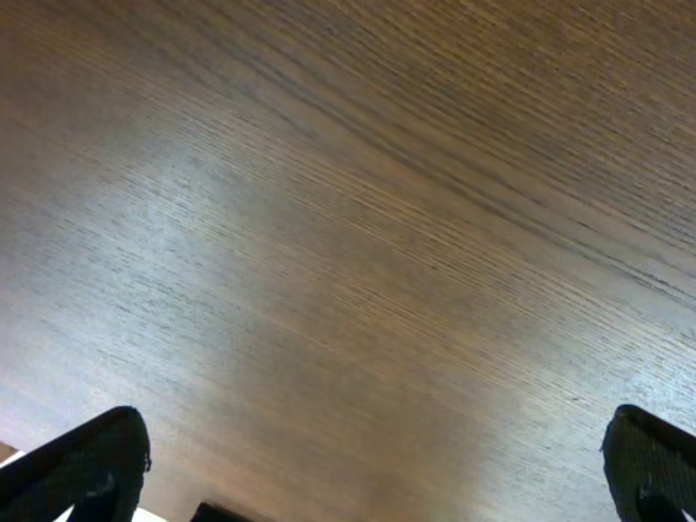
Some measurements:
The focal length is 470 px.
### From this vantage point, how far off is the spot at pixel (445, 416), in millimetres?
About 248 mm.

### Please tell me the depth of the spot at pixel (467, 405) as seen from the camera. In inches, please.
Roughly 9.4 in from the viewpoint.

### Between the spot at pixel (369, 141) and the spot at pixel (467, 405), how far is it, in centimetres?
About 14.4 cm apart.

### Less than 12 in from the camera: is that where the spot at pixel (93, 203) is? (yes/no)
Yes.

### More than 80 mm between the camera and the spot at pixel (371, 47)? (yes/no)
Yes.

